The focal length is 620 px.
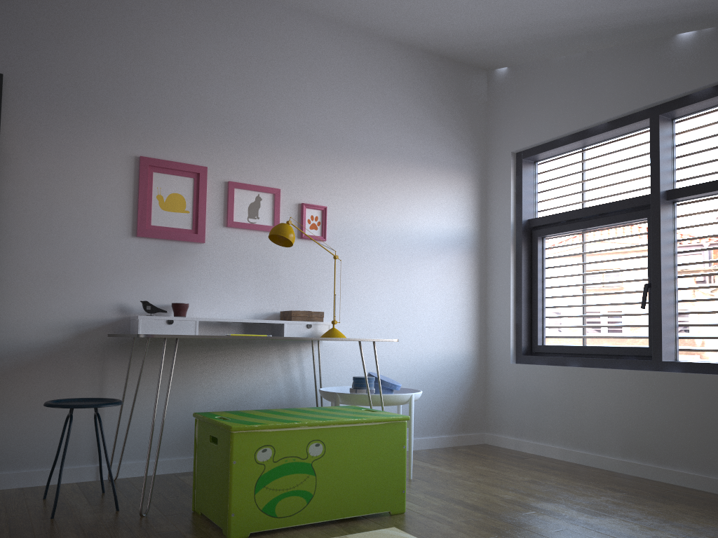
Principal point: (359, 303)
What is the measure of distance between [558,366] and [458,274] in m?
0.96

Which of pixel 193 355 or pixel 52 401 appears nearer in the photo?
pixel 52 401

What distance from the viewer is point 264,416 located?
8.50 feet

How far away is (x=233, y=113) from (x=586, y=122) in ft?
7.23

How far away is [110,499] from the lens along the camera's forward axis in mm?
2820

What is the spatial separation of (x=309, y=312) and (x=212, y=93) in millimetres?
1393

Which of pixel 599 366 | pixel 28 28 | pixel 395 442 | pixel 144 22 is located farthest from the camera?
pixel 599 366

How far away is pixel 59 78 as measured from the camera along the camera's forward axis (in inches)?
126

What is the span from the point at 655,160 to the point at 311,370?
2376mm

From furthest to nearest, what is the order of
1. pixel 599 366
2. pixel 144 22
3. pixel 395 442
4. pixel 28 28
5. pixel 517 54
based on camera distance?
pixel 517 54
pixel 599 366
pixel 144 22
pixel 28 28
pixel 395 442

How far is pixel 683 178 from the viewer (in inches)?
140

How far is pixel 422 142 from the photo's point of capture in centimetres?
440

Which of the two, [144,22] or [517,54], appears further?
[517,54]

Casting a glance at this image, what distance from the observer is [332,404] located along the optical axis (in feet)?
12.2

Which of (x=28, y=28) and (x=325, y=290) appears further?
(x=325, y=290)

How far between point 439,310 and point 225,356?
1.60 m

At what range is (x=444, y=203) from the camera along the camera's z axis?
4.48 metres

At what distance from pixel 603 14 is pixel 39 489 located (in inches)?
148

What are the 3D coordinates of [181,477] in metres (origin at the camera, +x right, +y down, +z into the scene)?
(-0.94, 0.93, 3.30)

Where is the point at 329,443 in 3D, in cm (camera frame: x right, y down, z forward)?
(-12, 56, 250)

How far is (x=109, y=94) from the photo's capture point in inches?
130

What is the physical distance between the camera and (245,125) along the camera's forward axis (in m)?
3.71

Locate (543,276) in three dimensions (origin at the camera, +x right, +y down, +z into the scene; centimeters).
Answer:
(131, -19, 442)
